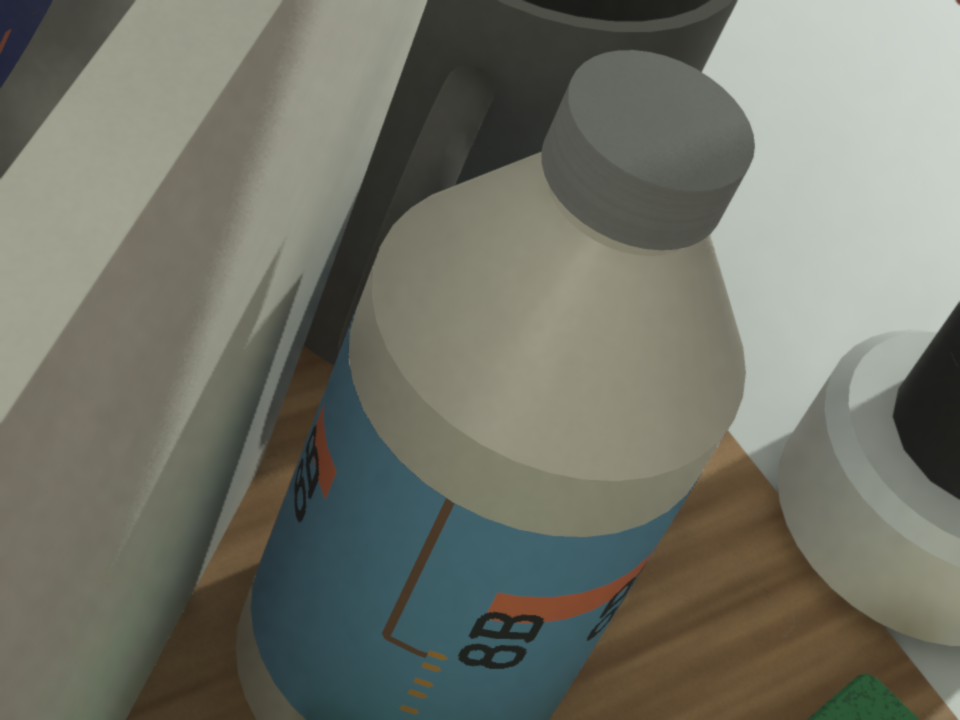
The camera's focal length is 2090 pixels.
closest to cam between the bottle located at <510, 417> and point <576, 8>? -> The bottle located at <510, 417>
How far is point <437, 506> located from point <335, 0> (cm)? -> Roughly 11.7 cm
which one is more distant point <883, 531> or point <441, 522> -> Point <883, 531>
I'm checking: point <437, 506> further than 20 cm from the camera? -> Yes
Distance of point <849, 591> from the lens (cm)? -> Roughly 46.7 cm
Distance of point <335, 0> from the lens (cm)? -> Roughly 24.5 cm
